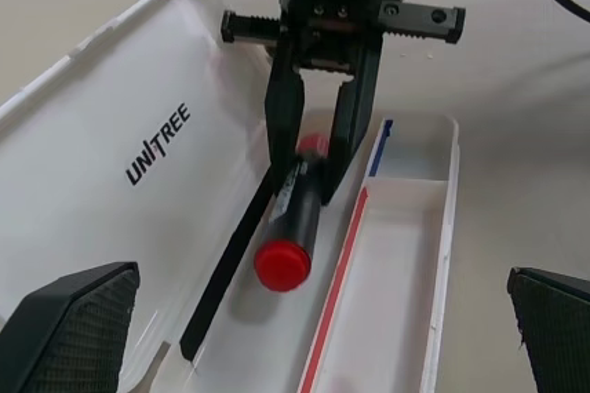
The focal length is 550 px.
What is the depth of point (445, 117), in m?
0.284
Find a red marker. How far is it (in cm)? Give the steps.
Position in the image: (292, 225)
Edge pixels: (271, 217), (318, 225)
Size in the image = sqrt((318 - 271)^2 + (225 - 217)^2) = 48 px
Real size ≈ 1.9 cm
Distance = focal length * real size / size in the image = 550 * 1.9 / 48 = 21.8 cm
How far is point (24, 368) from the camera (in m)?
0.063
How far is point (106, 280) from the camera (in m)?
0.091
